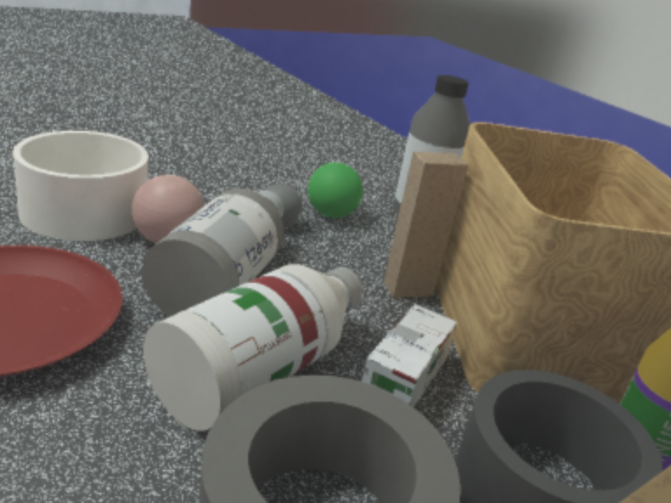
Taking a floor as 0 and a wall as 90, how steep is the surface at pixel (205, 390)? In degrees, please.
around 90 degrees

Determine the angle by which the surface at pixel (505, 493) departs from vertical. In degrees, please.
around 0 degrees

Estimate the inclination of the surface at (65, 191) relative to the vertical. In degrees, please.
around 0 degrees

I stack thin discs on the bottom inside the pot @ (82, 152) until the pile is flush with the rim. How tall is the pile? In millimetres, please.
around 48 mm

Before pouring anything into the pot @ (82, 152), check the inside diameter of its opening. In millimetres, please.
around 92 mm

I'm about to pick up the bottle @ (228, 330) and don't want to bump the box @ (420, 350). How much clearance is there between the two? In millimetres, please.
around 24 mm

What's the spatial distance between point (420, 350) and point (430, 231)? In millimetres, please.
around 117 mm

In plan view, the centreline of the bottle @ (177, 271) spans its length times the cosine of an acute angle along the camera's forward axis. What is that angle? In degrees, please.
around 12 degrees

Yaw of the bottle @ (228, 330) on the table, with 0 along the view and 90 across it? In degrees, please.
around 34 degrees

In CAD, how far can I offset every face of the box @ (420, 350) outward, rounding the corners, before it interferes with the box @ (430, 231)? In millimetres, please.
around 54 mm

